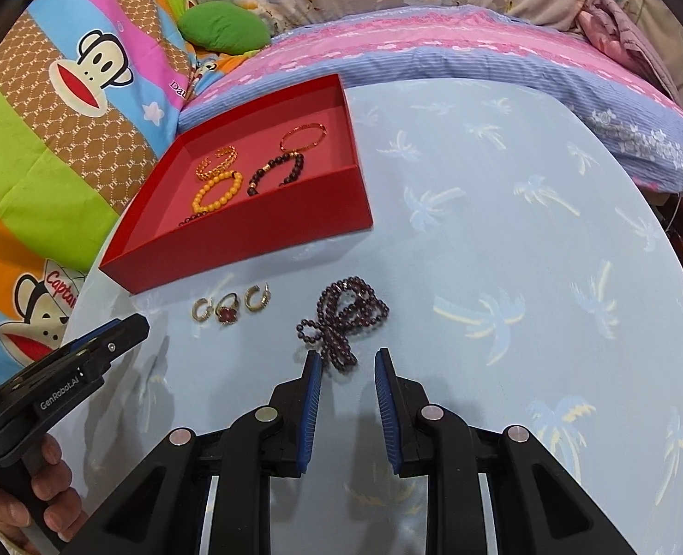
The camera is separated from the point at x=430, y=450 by 6 centimetres.
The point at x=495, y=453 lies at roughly 6 centimetres from the camera.
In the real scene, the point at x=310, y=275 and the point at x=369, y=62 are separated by 40 centimetres, point to point.
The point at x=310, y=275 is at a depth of 18 centimetres.
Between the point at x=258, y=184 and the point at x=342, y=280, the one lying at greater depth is the point at x=258, y=184.
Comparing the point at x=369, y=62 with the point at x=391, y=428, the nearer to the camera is the point at x=391, y=428.
